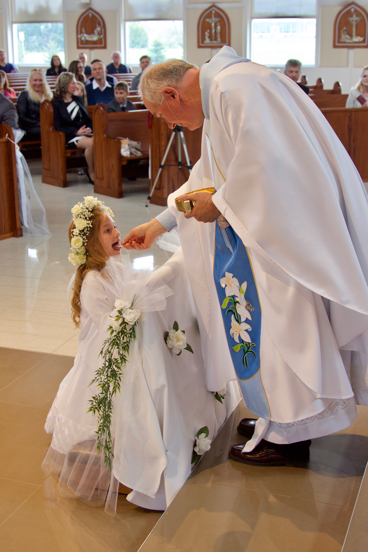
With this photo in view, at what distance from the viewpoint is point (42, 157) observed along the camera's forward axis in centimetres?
780

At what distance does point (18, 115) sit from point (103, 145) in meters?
2.07

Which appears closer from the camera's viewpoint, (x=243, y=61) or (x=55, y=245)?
(x=243, y=61)

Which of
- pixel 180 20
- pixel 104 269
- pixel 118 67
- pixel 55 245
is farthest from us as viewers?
pixel 180 20

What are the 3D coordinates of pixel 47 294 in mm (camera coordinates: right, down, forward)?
(-1007, 137, 4004)

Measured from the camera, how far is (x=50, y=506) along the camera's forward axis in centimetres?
195

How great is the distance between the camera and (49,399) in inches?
104

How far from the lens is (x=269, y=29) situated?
606 inches

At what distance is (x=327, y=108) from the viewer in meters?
7.37

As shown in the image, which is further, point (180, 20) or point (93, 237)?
point (180, 20)

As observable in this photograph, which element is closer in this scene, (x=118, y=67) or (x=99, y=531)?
(x=99, y=531)

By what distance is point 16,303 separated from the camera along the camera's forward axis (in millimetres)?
3838

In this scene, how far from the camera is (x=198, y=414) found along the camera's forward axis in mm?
2092

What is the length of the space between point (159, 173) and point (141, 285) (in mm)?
4825

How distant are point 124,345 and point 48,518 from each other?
0.67 meters

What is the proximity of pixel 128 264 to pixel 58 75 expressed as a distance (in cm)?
1169

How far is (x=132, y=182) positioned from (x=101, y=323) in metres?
6.26

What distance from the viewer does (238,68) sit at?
176 cm

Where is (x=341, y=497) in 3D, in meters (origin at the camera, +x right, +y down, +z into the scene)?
(0.53, 0.74, 1.81)

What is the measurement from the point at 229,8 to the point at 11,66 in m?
6.09

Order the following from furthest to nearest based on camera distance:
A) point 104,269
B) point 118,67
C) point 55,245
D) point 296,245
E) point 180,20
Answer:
point 180,20 > point 118,67 > point 55,245 > point 104,269 > point 296,245

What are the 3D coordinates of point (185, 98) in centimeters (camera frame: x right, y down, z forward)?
(0, -62, 188)

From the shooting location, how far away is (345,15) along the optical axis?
14.4m
